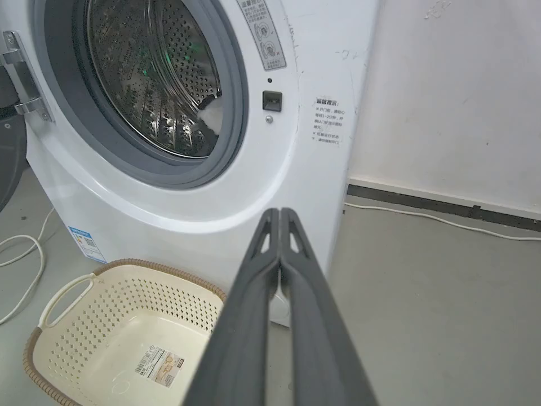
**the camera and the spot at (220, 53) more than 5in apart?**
yes

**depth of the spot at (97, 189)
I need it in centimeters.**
52.6cm

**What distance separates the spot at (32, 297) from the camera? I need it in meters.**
0.666m

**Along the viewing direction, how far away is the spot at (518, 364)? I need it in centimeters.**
52.7cm

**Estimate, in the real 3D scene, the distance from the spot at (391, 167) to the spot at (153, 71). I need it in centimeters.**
70.5cm

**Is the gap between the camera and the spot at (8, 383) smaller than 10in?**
no

